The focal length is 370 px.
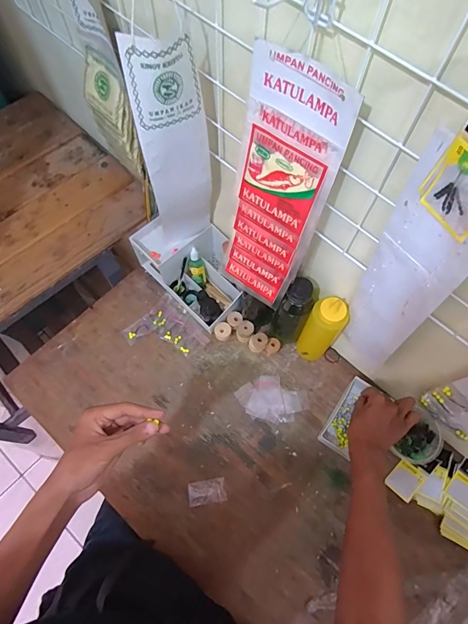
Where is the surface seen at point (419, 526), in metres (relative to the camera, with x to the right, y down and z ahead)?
(0.320, 0.371, 0.599)

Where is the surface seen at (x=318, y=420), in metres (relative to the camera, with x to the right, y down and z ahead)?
(0.161, 0.209, 0.684)

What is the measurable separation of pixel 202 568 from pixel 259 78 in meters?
0.696

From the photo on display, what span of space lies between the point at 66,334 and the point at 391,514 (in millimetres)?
708

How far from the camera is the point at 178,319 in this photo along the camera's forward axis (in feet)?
2.519

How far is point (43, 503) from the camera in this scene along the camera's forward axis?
383mm

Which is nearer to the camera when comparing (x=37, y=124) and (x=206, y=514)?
(x=206, y=514)

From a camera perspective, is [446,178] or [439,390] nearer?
[446,178]

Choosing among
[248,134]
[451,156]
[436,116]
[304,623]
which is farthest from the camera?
[304,623]

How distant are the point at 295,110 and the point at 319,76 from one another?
44 mm

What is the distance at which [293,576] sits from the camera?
58.1cm

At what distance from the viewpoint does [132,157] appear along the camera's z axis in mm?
693

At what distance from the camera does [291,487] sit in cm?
63.7

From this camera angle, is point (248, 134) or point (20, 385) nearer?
point (248, 134)

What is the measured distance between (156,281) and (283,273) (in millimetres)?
349

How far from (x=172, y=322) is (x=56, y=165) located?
422 mm

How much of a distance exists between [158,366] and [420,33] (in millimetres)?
617

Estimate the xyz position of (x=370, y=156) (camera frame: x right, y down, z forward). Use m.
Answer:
(0.142, -0.160, 0.390)

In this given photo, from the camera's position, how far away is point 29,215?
2.546 ft

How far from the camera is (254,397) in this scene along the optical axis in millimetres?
702

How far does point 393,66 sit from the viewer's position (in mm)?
315

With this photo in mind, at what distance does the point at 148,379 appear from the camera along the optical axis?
2.356 feet

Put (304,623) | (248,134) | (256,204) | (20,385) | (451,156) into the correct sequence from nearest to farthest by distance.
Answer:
(451,156) < (248,134) < (256,204) < (304,623) < (20,385)
